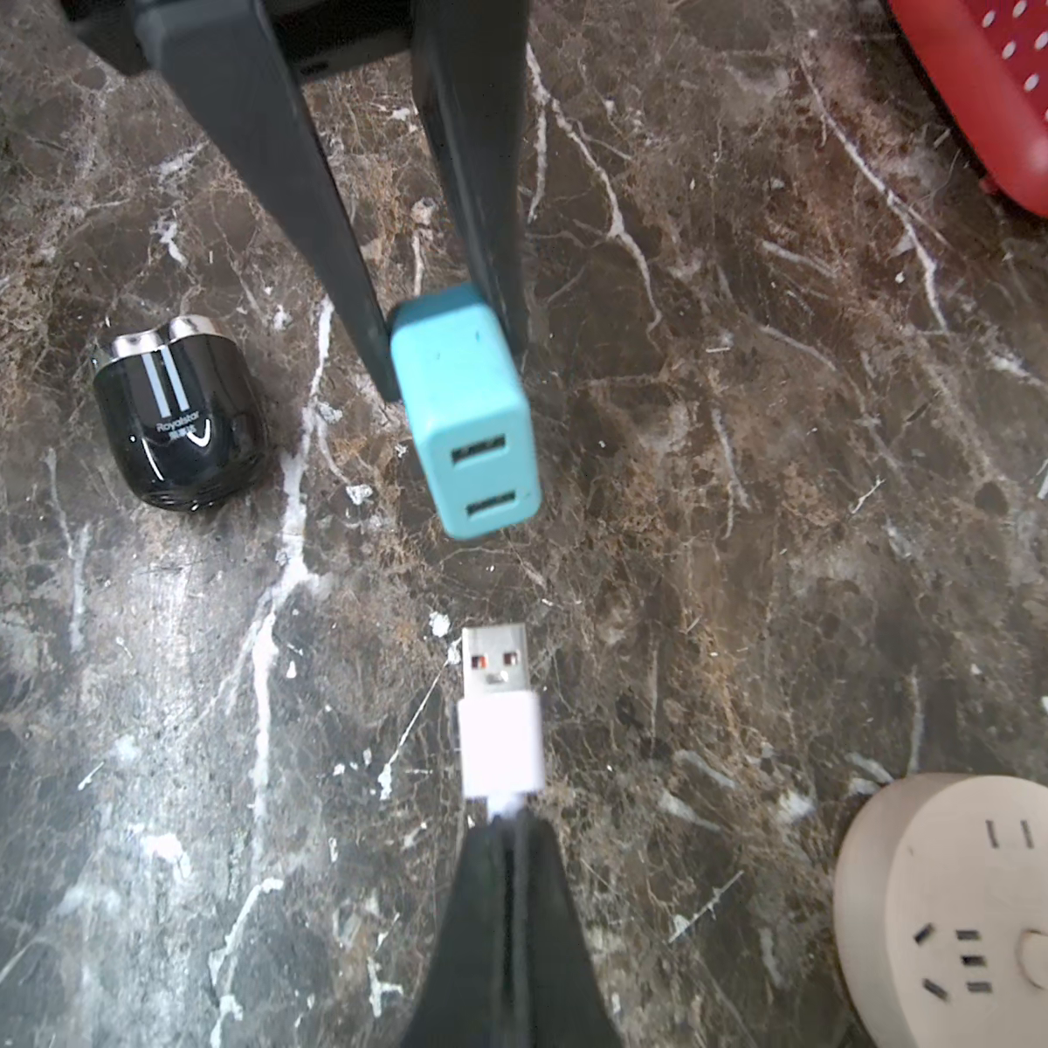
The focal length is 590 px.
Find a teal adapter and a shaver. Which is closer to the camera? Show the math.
Teal adapter: at (460, 383), depth ≈ 12.5 cm
Shaver: at (169, 380), depth ≈ 22.3 cm
Depths: 12.5 < 22.3
Closer to the camera: teal adapter
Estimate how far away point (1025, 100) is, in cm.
31.3
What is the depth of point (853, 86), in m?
0.369
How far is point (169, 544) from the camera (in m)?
0.235
